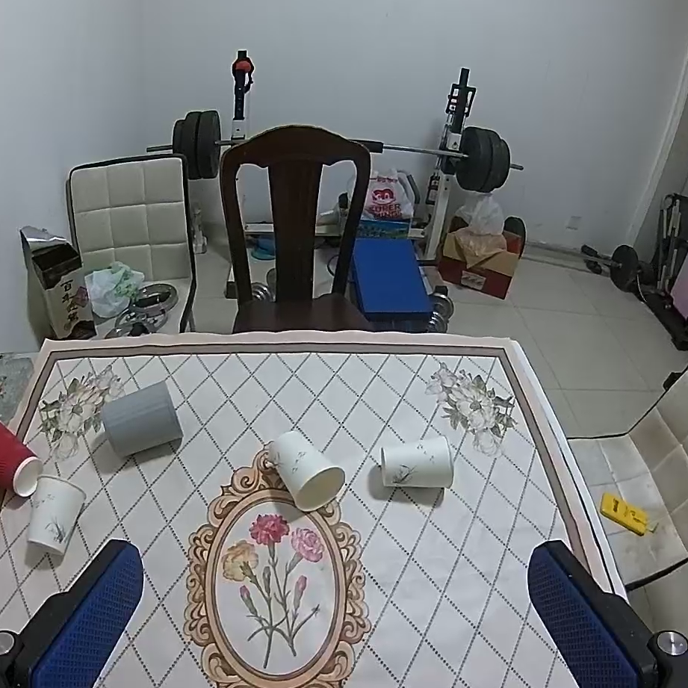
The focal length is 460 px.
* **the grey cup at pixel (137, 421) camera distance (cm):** 57.9
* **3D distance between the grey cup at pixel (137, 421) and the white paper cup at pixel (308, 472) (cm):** 24.1
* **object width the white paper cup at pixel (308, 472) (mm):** 62
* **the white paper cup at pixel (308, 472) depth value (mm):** 554
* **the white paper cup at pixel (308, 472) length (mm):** 104
